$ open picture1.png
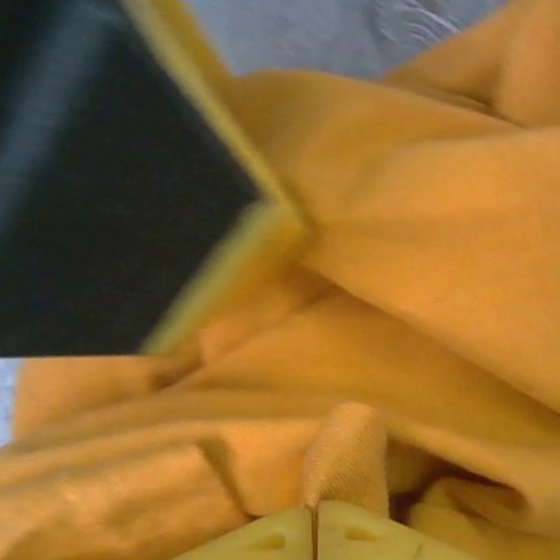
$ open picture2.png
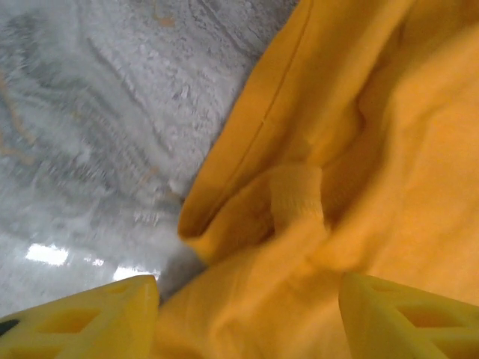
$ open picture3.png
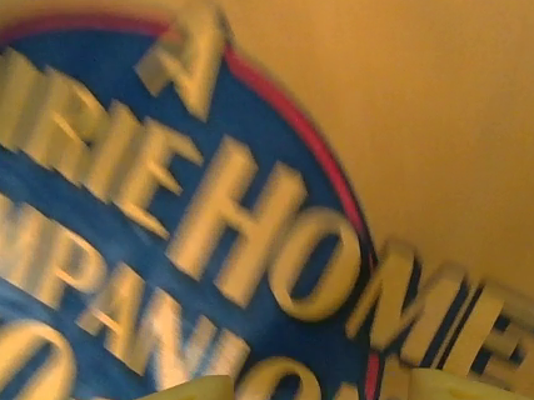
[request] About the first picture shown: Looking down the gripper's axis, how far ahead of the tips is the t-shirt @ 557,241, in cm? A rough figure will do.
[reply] Close to 4 centimetres.
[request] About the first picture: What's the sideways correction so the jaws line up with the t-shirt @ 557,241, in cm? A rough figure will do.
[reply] Should be 5 centimetres to the right.
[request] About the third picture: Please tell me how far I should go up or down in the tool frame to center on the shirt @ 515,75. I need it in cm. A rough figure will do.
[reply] Nudge it 5 centimetres up.
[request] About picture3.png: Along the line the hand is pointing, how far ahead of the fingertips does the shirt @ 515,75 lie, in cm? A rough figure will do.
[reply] I'd say 4 centimetres.
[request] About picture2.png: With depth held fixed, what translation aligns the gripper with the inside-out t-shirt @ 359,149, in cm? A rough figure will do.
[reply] 6 centimetres to the right and 2 centimetres up, roughly.
